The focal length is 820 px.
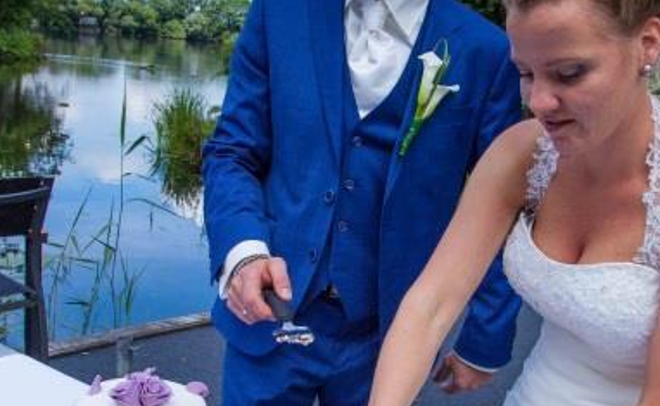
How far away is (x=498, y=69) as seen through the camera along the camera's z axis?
1.89m

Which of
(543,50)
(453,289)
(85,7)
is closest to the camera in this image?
(543,50)

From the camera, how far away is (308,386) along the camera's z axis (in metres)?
1.90

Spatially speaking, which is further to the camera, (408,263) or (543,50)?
(408,263)

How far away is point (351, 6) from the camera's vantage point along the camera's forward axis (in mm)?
1954

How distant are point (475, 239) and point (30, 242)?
3093mm

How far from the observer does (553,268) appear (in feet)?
5.12

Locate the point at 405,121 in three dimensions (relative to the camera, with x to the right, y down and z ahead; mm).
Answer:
(168, -177, 1822)

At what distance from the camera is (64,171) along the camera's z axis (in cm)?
995

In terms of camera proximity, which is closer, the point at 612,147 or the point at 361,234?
the point at 612,147

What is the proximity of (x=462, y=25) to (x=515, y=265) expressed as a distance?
1.91 feet

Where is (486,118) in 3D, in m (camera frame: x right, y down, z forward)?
(0.36, -0.19, 1.90)

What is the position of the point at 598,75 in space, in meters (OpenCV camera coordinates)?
(0.44, -0.21, 1.32)

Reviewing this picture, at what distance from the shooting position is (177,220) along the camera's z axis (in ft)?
26.6

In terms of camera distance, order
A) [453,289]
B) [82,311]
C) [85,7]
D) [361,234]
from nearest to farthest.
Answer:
[453,289]
[361,234]
[82,311]
[85,7]

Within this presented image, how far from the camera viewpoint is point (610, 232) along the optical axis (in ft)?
5.04

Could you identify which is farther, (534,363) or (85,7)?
(85,7)

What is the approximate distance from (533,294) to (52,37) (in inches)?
1645

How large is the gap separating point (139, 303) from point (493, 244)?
4501mm

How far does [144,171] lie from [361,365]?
8.83 m

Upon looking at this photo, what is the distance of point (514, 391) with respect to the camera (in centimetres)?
179

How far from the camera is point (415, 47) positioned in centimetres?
187

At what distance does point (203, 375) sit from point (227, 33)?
910 inches
